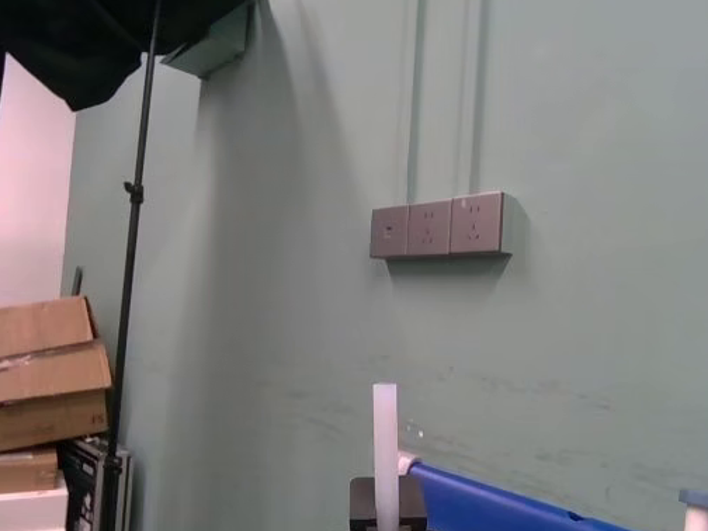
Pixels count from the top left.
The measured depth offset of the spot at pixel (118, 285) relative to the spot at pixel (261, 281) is 0.68 meters.
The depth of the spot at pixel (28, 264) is 2.33 meters.
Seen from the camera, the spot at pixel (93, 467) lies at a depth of 1.57 meters.
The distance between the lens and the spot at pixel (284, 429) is 1.15 meters.
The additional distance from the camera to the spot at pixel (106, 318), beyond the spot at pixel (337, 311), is 0.94 meters.
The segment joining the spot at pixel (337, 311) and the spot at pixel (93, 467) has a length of 1.02 meters.
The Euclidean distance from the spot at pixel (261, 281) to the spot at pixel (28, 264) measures 1.59 meters.
